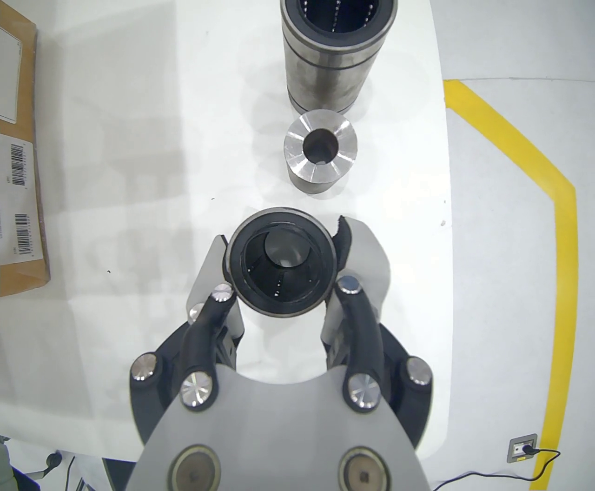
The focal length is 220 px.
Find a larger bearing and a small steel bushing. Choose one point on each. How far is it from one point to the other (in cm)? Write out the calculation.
Larger bearing: pixel (336, 51), depth: about 9.0 cm
Small steel bushing: pixel (320, 155), depth: about 11.9 cm
Gap across the image: about 3.6 cm
Depth gap = 11.9 - 9.0 = 2.9 cm
Straight-line distance = sqrt(gap across the image^2 + depth gap^2) = sqrt(3.6^2 + 2.9^2) = 4.6 cm
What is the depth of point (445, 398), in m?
0.167
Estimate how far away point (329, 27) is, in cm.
12.5
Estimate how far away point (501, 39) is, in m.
0.666
